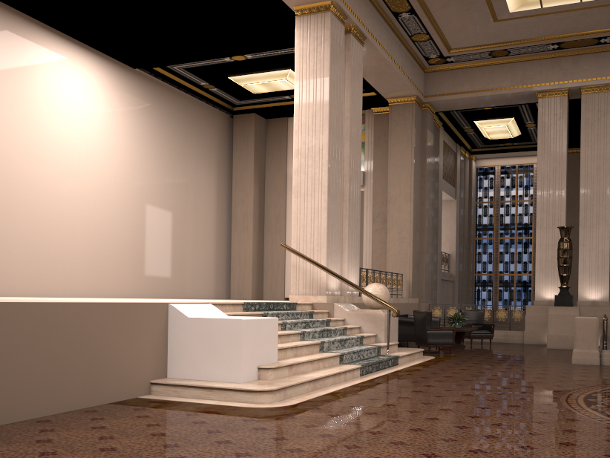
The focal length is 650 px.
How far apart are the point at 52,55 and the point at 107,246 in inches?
160

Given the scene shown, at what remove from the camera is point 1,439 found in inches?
182

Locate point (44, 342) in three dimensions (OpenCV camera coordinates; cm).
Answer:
(-220, 96, 556)

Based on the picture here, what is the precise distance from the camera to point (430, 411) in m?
5.94

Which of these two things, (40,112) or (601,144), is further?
(601,144)

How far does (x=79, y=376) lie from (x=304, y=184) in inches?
268

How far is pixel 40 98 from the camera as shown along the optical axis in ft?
43.8

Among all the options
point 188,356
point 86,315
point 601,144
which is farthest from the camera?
point 601,144

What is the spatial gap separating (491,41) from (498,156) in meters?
8.55

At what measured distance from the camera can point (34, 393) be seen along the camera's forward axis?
542cm

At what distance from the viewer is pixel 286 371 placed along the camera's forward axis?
7295 millimetres

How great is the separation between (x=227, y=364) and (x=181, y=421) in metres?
1.47

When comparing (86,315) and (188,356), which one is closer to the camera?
(86,315)

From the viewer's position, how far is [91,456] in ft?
13.6

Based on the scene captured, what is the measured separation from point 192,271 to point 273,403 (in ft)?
38.7

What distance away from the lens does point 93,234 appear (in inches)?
569

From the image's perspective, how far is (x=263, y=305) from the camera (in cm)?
1000

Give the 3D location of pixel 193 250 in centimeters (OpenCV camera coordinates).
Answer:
(-301, 59, 1783)

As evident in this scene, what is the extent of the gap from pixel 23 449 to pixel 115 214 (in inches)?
442

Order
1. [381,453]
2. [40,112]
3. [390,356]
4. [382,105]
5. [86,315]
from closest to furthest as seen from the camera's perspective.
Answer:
[381,453], [86,315], [390,356], [40,112], [382,105]

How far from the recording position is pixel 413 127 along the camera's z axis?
17.3 m

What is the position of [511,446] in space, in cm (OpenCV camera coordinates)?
(148, 155, 451)

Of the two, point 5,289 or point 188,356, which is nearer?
point 188,356
